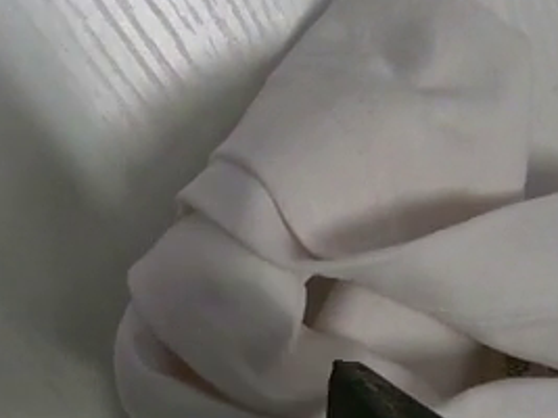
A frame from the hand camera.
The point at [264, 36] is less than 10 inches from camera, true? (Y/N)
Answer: Y.
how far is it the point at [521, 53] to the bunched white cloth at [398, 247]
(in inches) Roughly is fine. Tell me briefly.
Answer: approx 2 inches
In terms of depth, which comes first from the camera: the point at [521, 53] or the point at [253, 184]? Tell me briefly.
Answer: The point at [253, 184] is in front.
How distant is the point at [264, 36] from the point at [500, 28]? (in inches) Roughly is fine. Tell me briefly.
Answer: About 2 inches, straight-line.
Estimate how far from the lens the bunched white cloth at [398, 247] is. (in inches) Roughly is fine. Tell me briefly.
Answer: I'd estimate 6 inches.
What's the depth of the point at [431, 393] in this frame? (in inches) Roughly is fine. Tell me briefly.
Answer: I'd say 7 inches.
